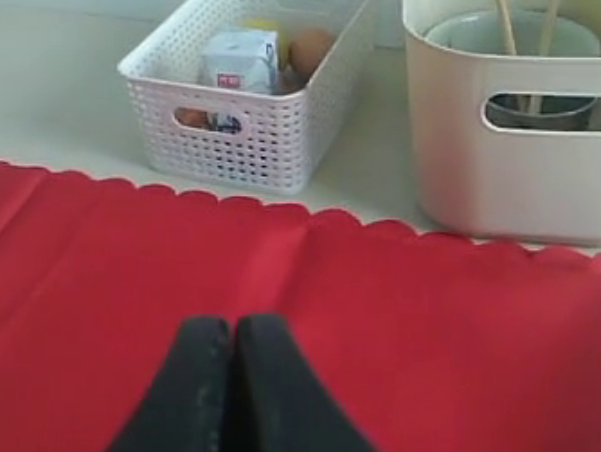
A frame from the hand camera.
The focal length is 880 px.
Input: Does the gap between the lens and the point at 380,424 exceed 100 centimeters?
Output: Nope
